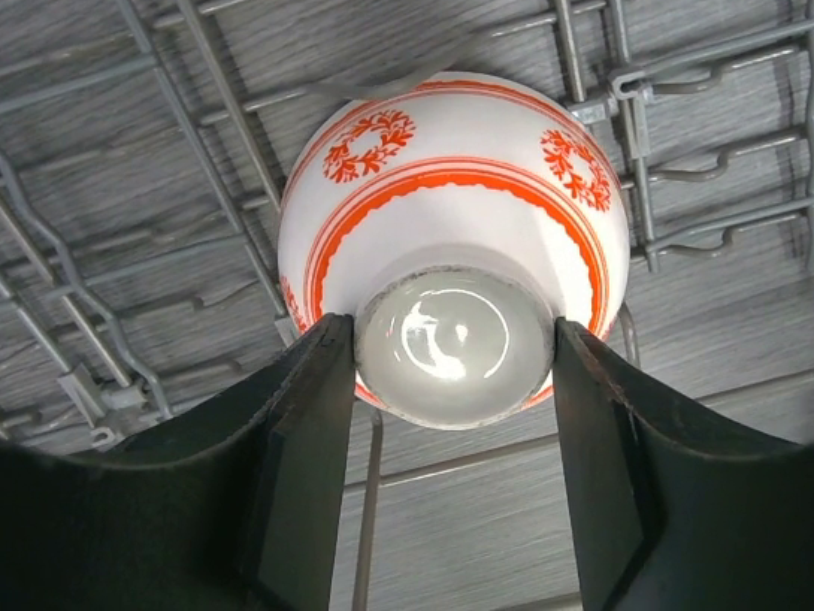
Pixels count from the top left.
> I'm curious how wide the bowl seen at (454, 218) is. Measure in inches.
Something like 3.9in.
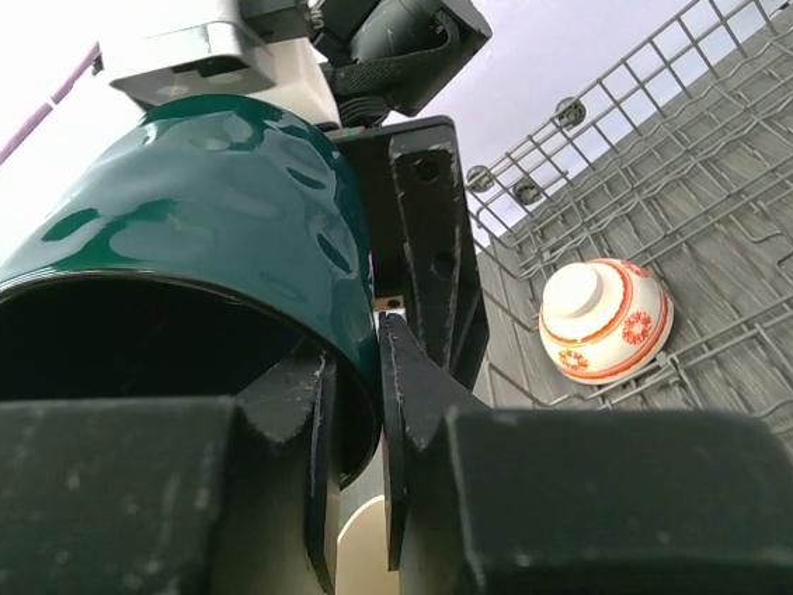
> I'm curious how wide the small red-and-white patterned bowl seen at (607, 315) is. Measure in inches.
Something like 4.0in.
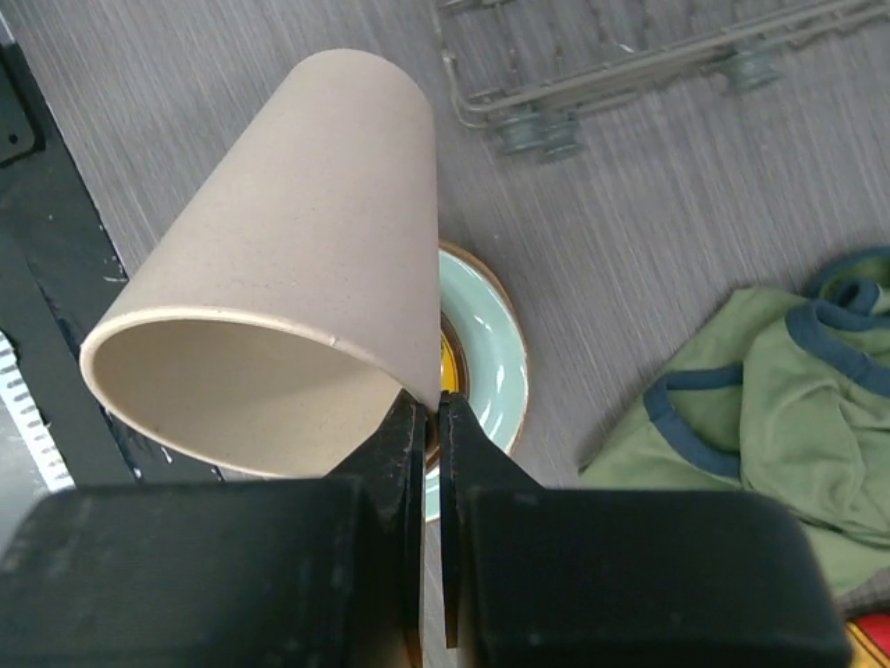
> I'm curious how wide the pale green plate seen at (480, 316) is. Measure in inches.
Something like 1.5in.
